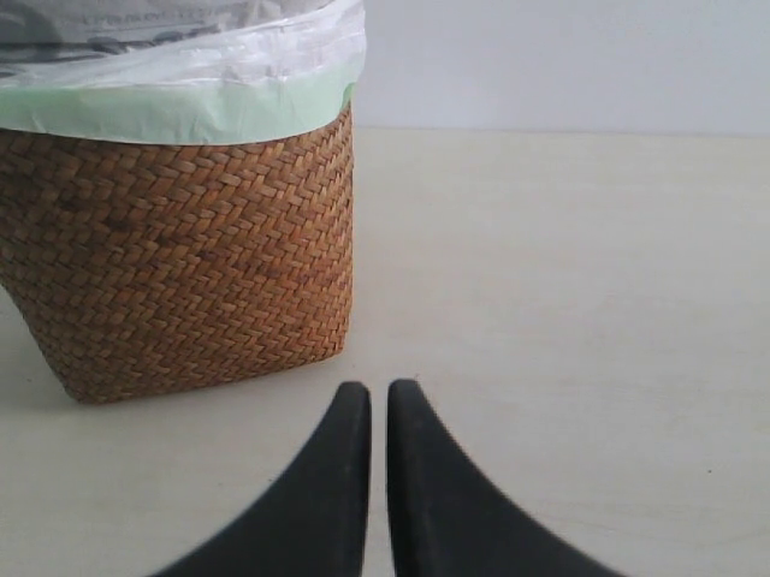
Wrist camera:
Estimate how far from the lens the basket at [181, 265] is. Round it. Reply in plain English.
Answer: In camera coordinates, the basket at [181, 265] has a depth of 28 cm.
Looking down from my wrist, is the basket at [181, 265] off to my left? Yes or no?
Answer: yes
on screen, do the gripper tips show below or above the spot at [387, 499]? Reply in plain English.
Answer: The gripper tips appear above the spot at [387, 499] in the picture.
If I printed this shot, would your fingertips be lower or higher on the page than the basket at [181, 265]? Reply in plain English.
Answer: In the shot, the fingertips appear lower than the basket at [181, 265].
